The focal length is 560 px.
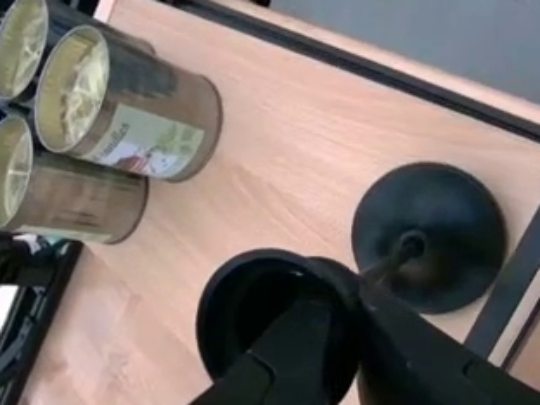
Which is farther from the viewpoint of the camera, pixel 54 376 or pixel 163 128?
pixel 54 376

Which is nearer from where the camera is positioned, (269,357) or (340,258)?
(269,357)

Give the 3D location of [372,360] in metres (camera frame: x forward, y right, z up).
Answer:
(0.087, 0.016, -0.025)

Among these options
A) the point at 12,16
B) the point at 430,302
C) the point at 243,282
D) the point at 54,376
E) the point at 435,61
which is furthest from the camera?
the point at 435,61

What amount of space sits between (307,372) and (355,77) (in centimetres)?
25.7

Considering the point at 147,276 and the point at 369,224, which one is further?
the point at 147,276

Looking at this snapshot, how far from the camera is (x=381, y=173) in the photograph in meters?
0.29

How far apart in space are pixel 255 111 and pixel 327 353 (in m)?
0.28

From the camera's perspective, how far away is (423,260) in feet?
0.81

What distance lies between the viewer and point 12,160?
36.2 centimetres

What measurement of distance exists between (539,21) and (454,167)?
1.13m

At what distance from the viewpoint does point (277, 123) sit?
0.34m

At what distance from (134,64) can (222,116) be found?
0.07m

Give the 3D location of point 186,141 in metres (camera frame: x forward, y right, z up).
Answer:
(0.351, -0.052, 0.038)

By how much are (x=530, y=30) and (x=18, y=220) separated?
1.19 meters

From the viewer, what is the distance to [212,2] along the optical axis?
1.958 feet

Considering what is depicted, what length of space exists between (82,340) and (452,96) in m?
0.52

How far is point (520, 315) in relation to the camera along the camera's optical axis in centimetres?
23.2

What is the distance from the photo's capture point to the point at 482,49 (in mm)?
1280

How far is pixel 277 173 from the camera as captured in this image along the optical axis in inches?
13.08

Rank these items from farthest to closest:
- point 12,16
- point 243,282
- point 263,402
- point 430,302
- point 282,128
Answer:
1. point 12,16
2. point 282,128
3. point 430,302
4. point 243,282
5. point 263,402

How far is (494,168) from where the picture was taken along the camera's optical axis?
0.816ft

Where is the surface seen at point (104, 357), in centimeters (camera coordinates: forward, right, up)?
(64.9, -19.1, -18.0)
